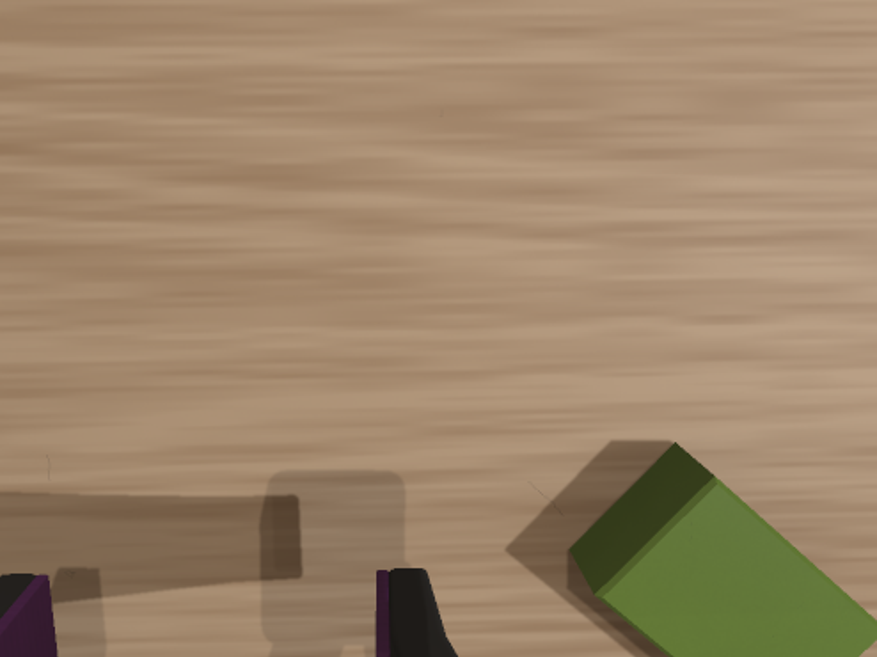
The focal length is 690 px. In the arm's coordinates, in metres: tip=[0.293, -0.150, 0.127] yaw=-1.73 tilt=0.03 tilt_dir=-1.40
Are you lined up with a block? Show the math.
Block: pixel (721, 592)
Where the gripper would land: (242, 537)
Gap right in the image ≈ 0.108 m
Gap up in the image ≈ -0.004 m
Image right, in the arm's axes = (cos(yaw), sin(yaw)) = (cos(-1.73), sin(-1.73)) = (-0.159, -0.987)
Image up, in the arm's axes = (-sin(yaw), cos(yaw)) = (0.987, -0.159)
Move = gap right · image right + gap up · image up = 0.108 · (-0.159, -0.987) + (-0.004) · (0.987, -0.159) = (-0.021, -0.106) m
Target = tip + move = (0.293, -0.150) + (-0.021, -0.106) = (0.272, -0.256) m
Distance to move = √((-0.021)² + (-0.106)²) = 0.108 m
Lined up (within 0.02 m)? 0.108 ≥ 0.02, so no
